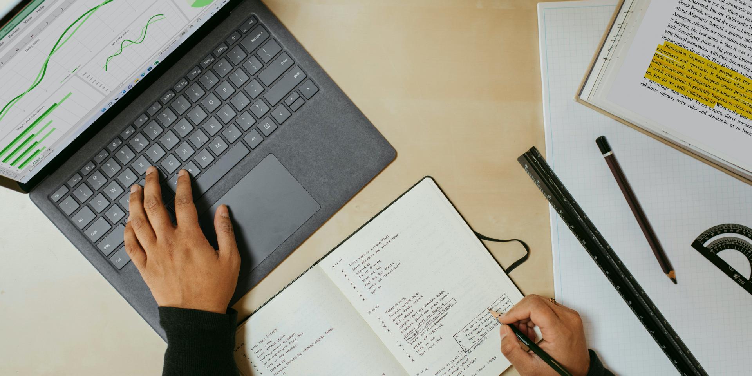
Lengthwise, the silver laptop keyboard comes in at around 10.8 inches.
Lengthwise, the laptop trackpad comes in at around 4.2 inches.
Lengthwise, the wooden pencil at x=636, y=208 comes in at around 6.9 inches.
